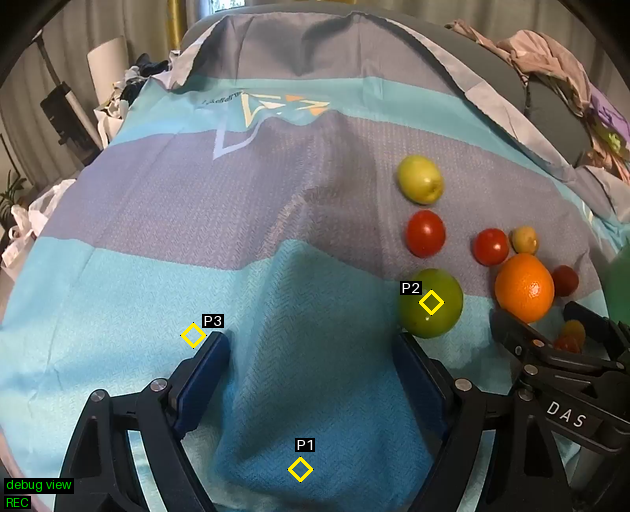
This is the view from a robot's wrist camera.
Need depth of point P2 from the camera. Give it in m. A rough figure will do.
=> 0.10 meters
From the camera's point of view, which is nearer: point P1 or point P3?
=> Point P1
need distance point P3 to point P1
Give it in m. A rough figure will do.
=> 0.08 meters
